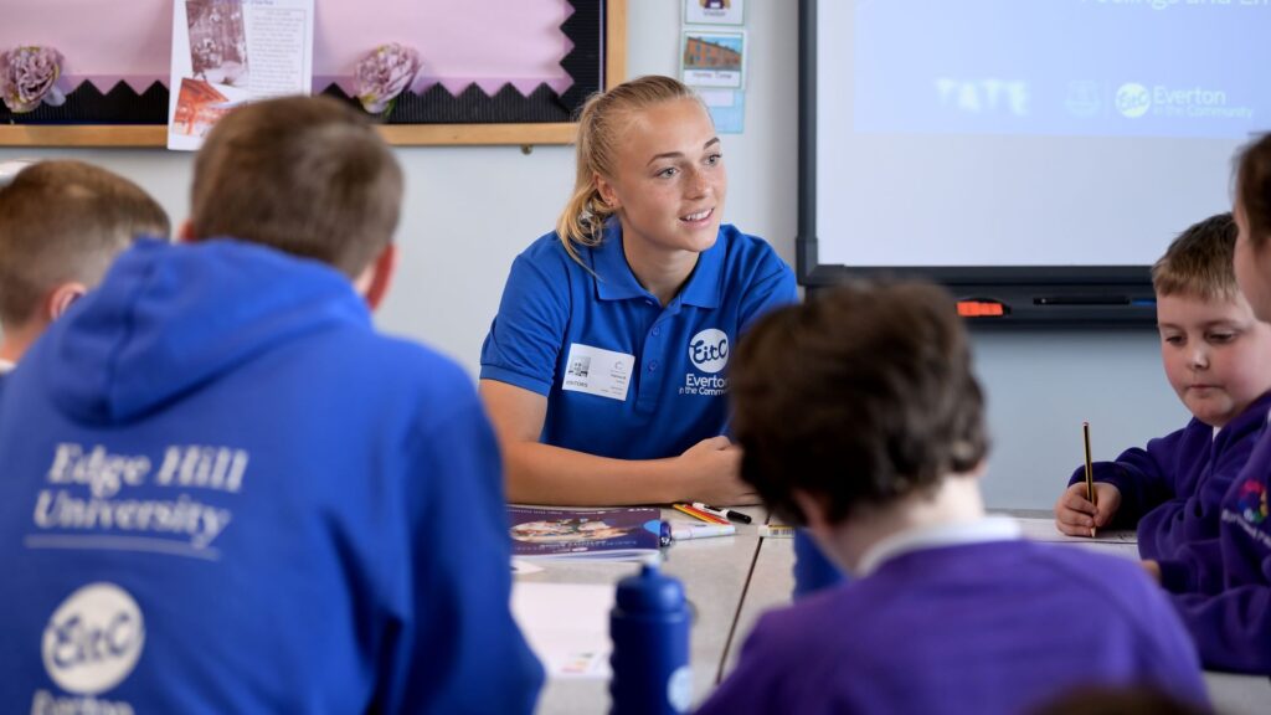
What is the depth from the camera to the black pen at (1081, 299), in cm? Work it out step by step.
Edges: (1033, 300), (1131, 300)
True size across the line of sight: about 14.3 cm
Apparent size = 1131 - 1033 = 98 px
Focal length: about 2860 px
Distance from the camera = focal length * true size / apparent size = 2860 * 14.3 / 98 = 417.3 cm
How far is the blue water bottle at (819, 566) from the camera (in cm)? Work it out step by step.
Edges: (801, 528), (801, 598)
True size across the line of sight: about 6.8 cm
Apparent size = 598 - 528 = 70 px
Distance from the camera = focal length * true size / apparent size = 2860 * 6.8 / 70 = 277.8 cm
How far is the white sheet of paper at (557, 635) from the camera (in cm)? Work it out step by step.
Edges: (513, 605), (612, 605)
True size across the line of sight: about 10.1 cm
Apparent size = 612 - 513 = 99 px
Distance from the camera = focal length * true size / apparent size = 2860 * 10.1 / 99 = 291.8 cm
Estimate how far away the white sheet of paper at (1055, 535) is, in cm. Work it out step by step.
Edges: (1020, 526), (1135, 540)
True size across the line of sight: about 13.3 cm
Apparent size = sqrt((1135 - 1020)^2 + (540 - 526)^2) = 116 px
Distance from the camera = focal length * true size / apparent size = 2860 * 13.3 / 116 = 327.9 cm
